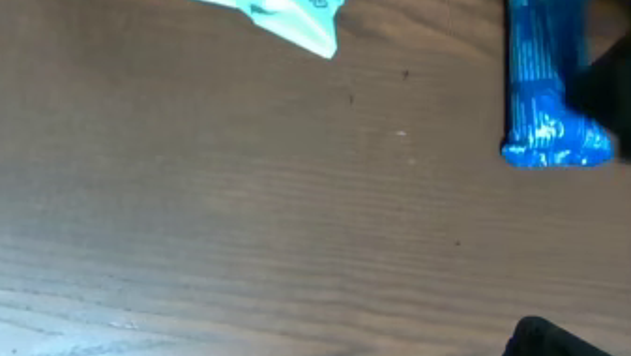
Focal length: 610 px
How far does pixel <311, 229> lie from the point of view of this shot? 35.6 centimetres
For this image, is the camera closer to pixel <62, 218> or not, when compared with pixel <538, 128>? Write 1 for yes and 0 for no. 1
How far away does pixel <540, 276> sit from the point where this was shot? 41.5 centimetres
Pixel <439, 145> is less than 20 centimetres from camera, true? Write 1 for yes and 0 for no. 0
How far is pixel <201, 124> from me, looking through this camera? 32.8 centimetres
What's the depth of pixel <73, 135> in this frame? 30.3 centimetres
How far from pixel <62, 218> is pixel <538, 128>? 27.6 centimetres
